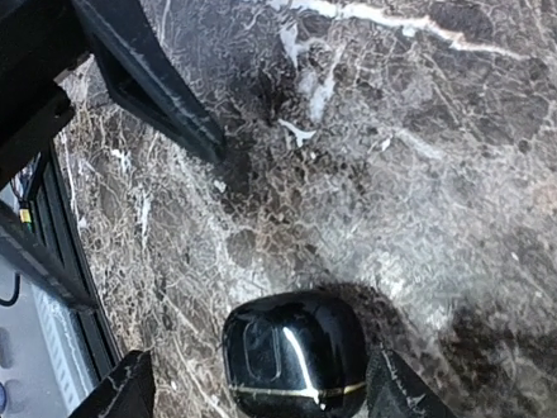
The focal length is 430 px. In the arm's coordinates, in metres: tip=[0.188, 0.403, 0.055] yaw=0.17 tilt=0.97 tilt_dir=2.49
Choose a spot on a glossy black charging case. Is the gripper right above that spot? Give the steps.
Glossy black charging case: pixel (294, 348)
Spot straight below the gripper: (320, 354)
Gap right in the picture: about -0.008 m
Gap up in the picture: about 0.001 m
Picture right, in the arm's axes = (cos(yaw), sin(yaw)) = (cos(0.17), sin(0.17)) = (0.986, 0.169)
Picture up, in the arm's axes = (-sin(yaw), cos(yaw)) = (-0.169, 0.986)
Move = gap right * picture right + gap up * picture up = -0.008 * (0.986, 0.169) + 0.001 * (-0.169, 0.986) = (-0.008, 0.000) m
Target = tip + move = (0.188, 0.403) + (-0.008, 0.000) = (0.180, 0.403) m
Length of the move = sqrt((-0.008)^2 + 0.000^2) = 0.008 m
Lined up (within 0.02 m)? 0.008 < 0.02, so yes
